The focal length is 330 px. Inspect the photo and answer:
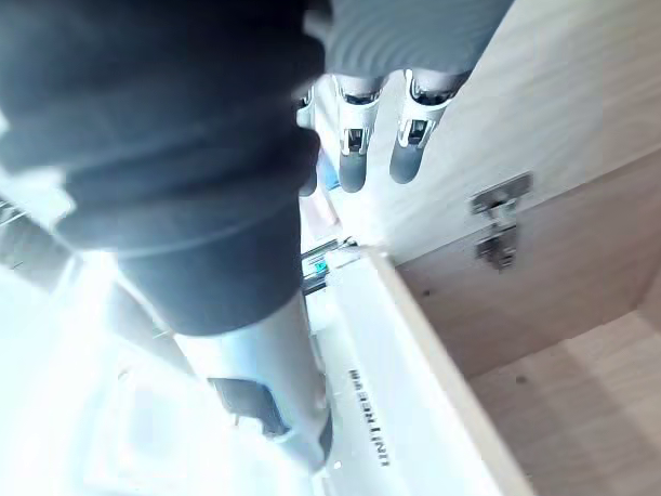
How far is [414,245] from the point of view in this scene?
344 millimetres

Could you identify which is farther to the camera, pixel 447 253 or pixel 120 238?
pixel 447 253

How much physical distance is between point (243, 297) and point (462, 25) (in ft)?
0.236

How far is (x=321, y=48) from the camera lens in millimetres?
60

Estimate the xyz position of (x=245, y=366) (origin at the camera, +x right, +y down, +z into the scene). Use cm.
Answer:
(-1.9, 2.6, 7.1)

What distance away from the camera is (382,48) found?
0.069 m

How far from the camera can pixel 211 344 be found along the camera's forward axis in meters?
0.068

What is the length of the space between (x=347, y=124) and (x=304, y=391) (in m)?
0.127

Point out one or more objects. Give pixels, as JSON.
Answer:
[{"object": "door hinge", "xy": [498, 224]}]

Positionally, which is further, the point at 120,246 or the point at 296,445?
the point at 296,445

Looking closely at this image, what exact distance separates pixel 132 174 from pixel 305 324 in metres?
0.045

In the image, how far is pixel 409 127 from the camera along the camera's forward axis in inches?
6.10

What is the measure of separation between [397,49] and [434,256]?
308mm

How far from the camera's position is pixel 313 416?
0.266 feet

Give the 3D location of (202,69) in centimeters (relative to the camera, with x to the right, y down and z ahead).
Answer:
(-1.7, -2.4, 4.4)

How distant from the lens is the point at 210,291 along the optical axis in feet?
0.199

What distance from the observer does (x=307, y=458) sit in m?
0.085

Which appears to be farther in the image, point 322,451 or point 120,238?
point 322,451
